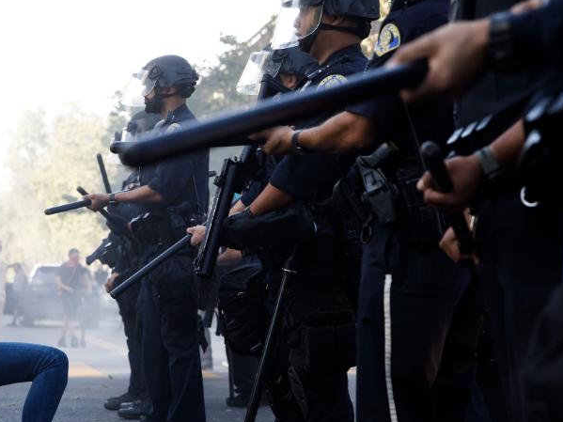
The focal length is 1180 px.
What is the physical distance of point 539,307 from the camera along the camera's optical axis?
244cm

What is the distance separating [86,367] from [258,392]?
12447mm

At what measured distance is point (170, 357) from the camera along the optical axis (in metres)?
6.90

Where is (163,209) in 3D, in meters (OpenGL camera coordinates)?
(-0.74, 0.01, -7.39)

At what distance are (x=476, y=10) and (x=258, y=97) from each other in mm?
2157

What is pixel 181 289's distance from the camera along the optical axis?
6917 millimetres

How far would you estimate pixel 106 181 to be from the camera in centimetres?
913

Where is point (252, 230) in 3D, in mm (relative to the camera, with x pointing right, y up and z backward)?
(-116, -79, -4714)

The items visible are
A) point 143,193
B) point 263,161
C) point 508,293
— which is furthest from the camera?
point 143,193

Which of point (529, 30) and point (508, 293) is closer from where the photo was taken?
point (529, 30)

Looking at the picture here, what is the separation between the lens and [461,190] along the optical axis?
8.59 ft

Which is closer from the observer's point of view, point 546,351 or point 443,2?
point 546,351

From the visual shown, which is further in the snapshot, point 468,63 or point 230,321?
point 230,321

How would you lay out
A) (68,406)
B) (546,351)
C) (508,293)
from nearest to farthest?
(546,351)
(508,293)
(68,406)

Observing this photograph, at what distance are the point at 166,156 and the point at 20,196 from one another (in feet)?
253

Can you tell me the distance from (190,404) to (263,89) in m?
2.51

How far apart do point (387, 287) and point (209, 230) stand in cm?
161

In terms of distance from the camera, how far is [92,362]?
17982mm

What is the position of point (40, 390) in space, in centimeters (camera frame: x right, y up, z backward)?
(-105, -79, -513)

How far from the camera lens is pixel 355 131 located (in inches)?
137

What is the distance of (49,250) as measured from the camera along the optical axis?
73.5m

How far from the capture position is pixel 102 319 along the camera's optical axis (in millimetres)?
40727

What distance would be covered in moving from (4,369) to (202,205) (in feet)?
8.55
